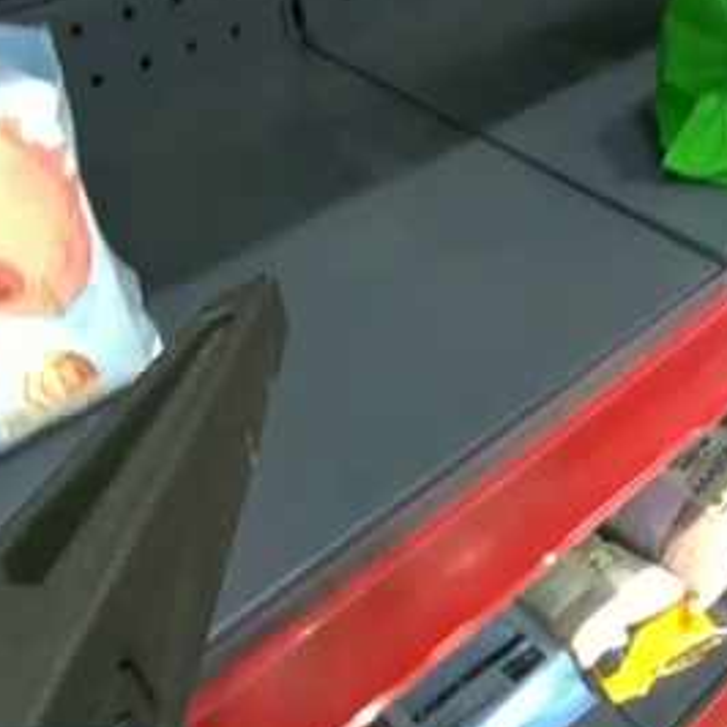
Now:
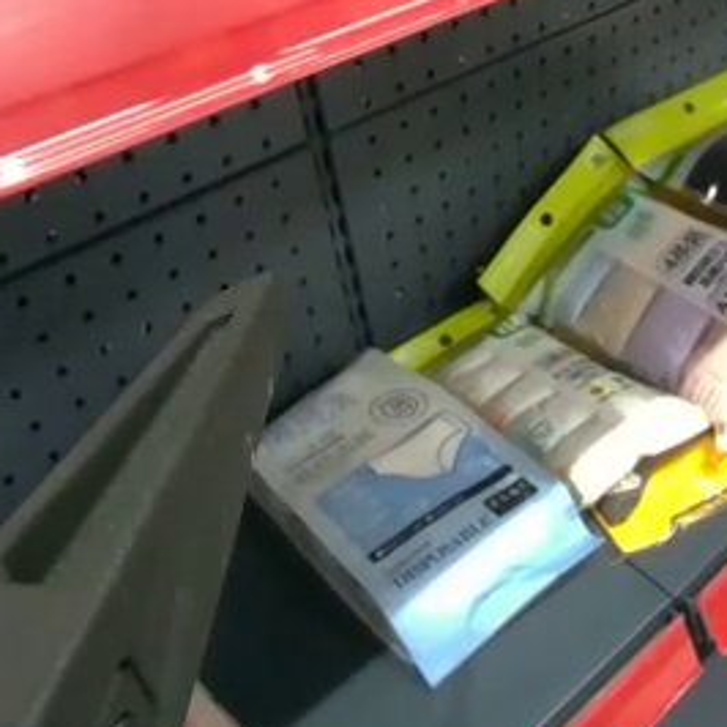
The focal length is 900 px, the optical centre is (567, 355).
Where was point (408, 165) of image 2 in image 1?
hidden
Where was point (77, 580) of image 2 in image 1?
on the gripper
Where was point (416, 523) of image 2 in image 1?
[450, 688]
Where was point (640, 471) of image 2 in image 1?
[628, 633]
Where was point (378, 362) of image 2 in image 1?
hidden
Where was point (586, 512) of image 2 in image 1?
[585, 672]
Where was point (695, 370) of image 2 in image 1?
[673, 546]
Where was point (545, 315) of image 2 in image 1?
hidden
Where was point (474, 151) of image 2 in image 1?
hidden
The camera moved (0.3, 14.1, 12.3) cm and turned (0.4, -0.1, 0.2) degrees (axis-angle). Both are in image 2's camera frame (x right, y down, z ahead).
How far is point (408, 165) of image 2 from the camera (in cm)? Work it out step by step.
Match in image 1: hidden, so can't triangulate
Depth ≈ 59.6 cm
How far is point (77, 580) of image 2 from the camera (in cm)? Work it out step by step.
Match in image 1: it moves with the camera, so can't triangulate
Depth ≈ 7.9 cm
